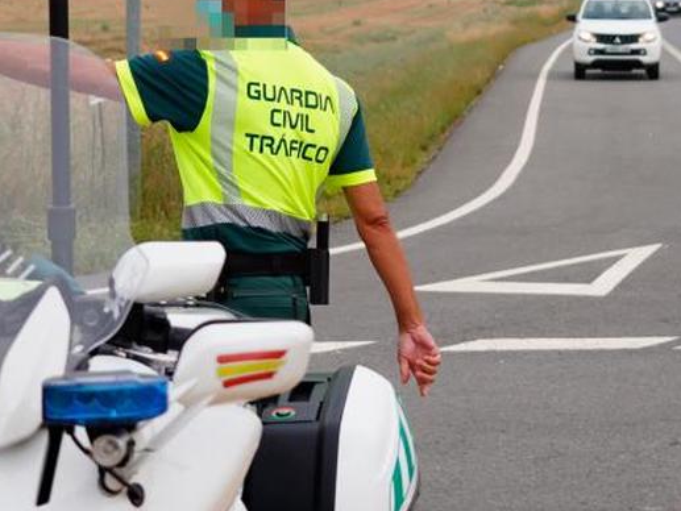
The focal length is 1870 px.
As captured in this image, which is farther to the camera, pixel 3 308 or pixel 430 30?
pixel 430 30

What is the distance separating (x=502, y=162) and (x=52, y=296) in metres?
18.7

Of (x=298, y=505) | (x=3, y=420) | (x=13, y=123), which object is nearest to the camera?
(x=3, y=420)

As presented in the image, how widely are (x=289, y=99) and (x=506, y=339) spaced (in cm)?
626

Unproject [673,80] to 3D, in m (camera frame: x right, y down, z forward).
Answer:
(6.58, -3.45, 37.28)

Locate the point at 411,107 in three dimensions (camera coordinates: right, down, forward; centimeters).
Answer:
(98, -204, 2583)

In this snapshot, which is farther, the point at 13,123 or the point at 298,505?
the point at 298,505

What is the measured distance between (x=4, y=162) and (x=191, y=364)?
2.37 feet

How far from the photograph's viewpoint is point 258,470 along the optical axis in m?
4.36

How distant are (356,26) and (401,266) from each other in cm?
6681

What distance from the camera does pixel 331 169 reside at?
4.81 metres

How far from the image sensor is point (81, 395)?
285cm

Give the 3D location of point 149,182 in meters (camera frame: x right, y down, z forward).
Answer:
(-1.55, -0.59, 15.10)

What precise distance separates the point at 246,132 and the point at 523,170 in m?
16.3

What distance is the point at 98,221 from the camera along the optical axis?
3.74 meters

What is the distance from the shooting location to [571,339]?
10.7 meters

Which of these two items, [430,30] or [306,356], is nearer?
[306,356]

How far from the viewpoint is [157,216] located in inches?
561

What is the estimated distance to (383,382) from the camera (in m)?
4.68

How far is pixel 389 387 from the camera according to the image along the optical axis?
4679 millimetres

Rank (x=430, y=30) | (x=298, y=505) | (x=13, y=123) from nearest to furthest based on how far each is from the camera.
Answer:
(x=13, y=123)
(x=298, y=505)
(x=430, y=30)

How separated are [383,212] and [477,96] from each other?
27.6m

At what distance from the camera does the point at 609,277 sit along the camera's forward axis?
13082 mm
